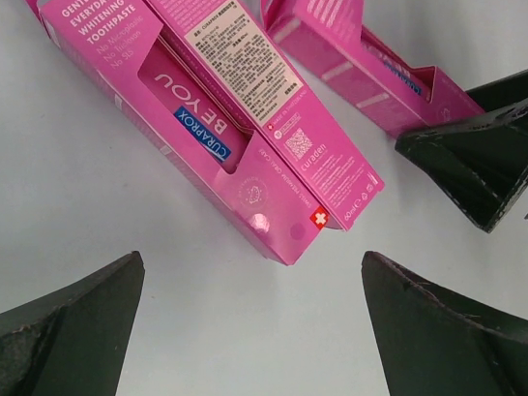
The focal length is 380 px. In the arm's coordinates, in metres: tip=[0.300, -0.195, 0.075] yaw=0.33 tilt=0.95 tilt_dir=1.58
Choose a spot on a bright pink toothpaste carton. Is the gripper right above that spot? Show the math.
Bright pink toothpaste carton: pixel (101, 22)
Where the gripper would land: (205, 249)
Gap right in the image: about -0.054 m
Gap up in the image: about 0.099 m
Image right, in the arm's axes = (cos(yaw), sin(yaw)) = (cos(0.33), sin(0.33)) = (0.946, 0.324)
Image up, in the arm's axes = (-sin(yaw), cos(yaw)) = (-0.324, 0.946)
Move = gap right * image right + gap up * image up = -0.054 * (0.946, 0.324) + 0.099 * (-0.324, 0.946) = (-0.083, 0.076) m
Target = tip + move = (0.300, -0.195) + (-0.083, 0.076) = (0.217, -0.119) m
Length of the move = sqrt((-0.083)^2 + 0.076^2) = 0.113 m
Lined up (within 0.02 m)? 0.113 >= 0.02, so no
